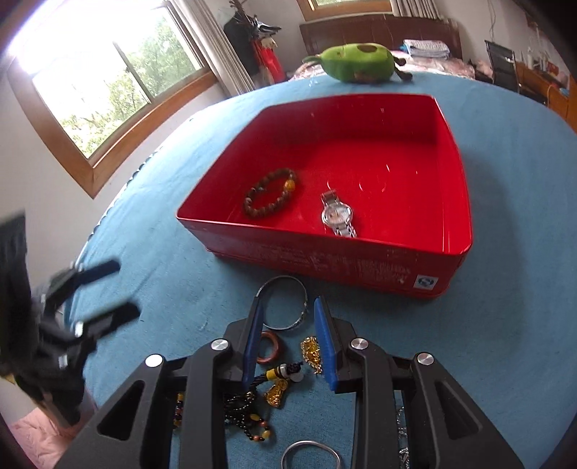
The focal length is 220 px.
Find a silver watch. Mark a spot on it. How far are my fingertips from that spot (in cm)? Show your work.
Where the fingertips would meet: pixel (290, 307), depth: about 12.9 cm
Silver watch: pixel (337, 215), depth: about 21.1 cm
Ahead = object depth - fingertip depth = 21.1 - 12.9 = 8.2 cm
Right of the fingertips: about 4.7 cm
Down from the fingertips: about -6.7 cm
Distance = sqrt(ahead^2 + right^2 + down^2) = sqrt(8.2^2 + 4.7^2 + (-6.7)^2) = 11.6 cm
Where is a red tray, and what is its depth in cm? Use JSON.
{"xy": [361, 263], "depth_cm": 13.7}
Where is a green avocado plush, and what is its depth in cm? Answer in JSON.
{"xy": [355, 61], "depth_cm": 35.5}
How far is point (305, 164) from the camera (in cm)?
28.3
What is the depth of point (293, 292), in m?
0.191
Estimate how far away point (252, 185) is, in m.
0.297
